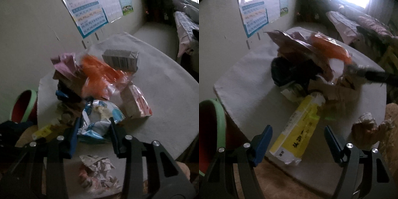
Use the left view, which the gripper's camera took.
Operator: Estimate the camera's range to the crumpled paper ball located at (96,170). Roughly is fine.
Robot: 13 cm.
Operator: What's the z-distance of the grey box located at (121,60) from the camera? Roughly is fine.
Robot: Maybe 25 cm.
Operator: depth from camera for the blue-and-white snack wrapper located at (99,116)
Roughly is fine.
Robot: That's 12 cm.
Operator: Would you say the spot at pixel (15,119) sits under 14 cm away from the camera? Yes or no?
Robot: no
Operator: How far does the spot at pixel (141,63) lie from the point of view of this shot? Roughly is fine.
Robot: Depth: 27 cm.
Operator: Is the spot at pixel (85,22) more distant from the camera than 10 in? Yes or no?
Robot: yes
